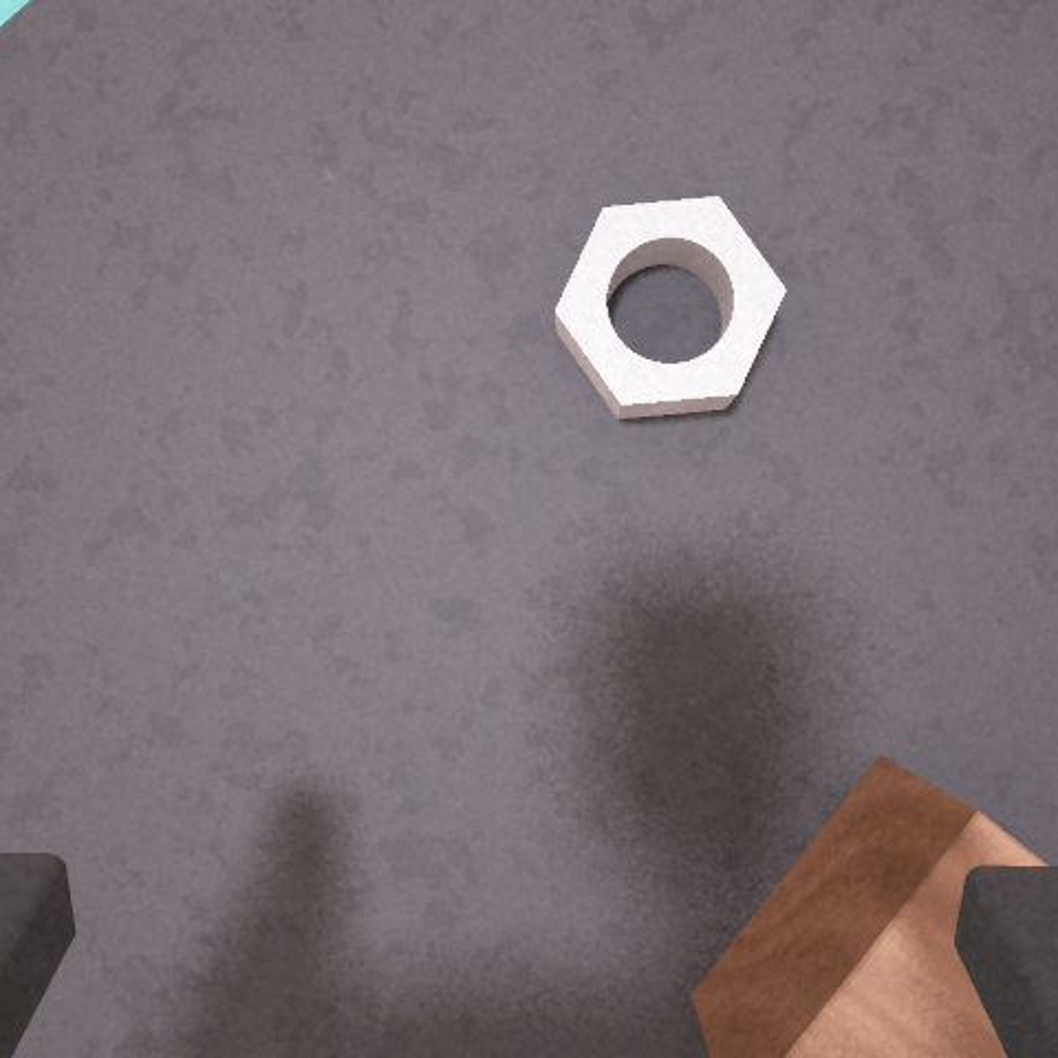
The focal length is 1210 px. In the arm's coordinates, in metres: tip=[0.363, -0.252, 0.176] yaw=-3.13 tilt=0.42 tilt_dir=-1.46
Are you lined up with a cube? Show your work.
Cube: at (880, 940)
Spot straight below the gripper: (544, 753)
Offset right in the picture: about 0.045 m
Offset up in the picture: about -0.016 m
Picture right, in the arm's axes = (cos(yaw), sin(yaw)) = (cos(-3.13), sin(-3.13)) = (-1.000, -0.012)
Picture up, in the arm's axes = (-sin(yaw), cos(yaw)) = (0.012, -1.000)
Move = offset right * picture right + offset up * picture up = 0.045 * (-1.000, -0.012) + (-0.016) * (0.012, -1.000) = (-0.045, 0.015) m
Goal = tip + move = (0.363, -0.252) + (-0.045, 0.015) = (0.318, -0.237) m
Length of the move = sqrt((-0.045)^2 + 0.015^2) = 0.047 m
Lined up (within 0.02 m)? 0.047 >= 0.02, so no
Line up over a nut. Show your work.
Nut: at (693, 250)
Spot straight below the gripper: (544, 753)
Offset right in the picture: about 0.023 m
Offset up in the picture: about 0.084 m
Picture right, in the arm's axes = (cos(yaw), sin(yaw)) = (cos(-3.13), sin(-3.13)) = (-1.000, -0.012)
Picture up, in the arm's axes = (-sin(yaw), cos(yaw)) = (0.012, -1.000)
Move = offset right * picture right + offset up * picture up = 0.023 * (-1.000, -0.012) + 0.084 * (0.012, -1.000) = (-0.022, -0.084) m
Goal = tip + move = (0.363, -0.252) + (-0.022, -0.084) = (0.341, -0.336) m
Length of the move = sqrt((-0.022)^2 + (-0.084)^2) = 0.087 m
Lined up before the move (within 0.02 m)? 0.087 >= 0.02, so no
